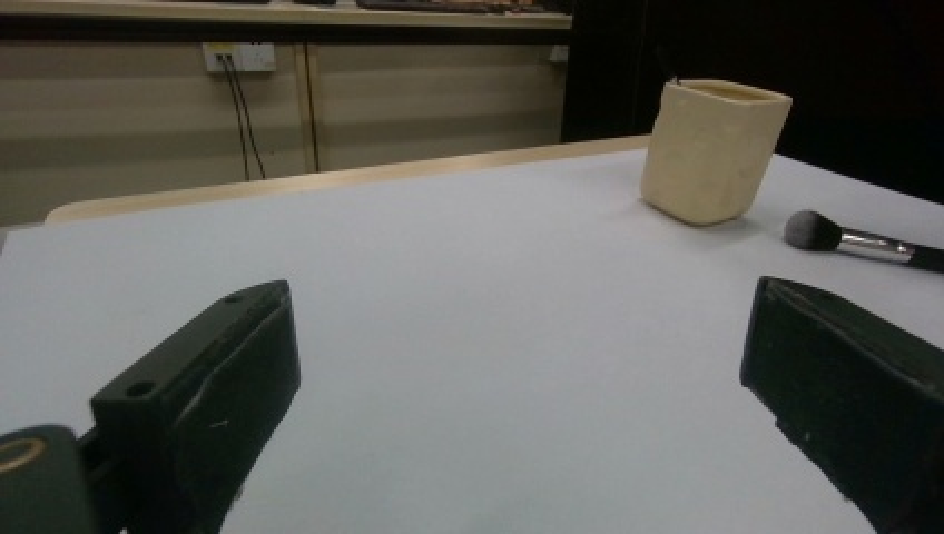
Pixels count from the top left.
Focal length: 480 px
Input: Is a rightward move in the image the correct choice for getting from the cup to the socket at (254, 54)?
Output: no
Input: Once the picture is given a quarter turn to the left, is the socket positioned higher or lower than the cup?
Output: lower
Input: With equal real widths, which would appear wider in the image: the cup or the socket?
Output: the cup
Input: Switching sharp focus from the cup to the socket, should the focus distance move farther or nearer?
Output: farther
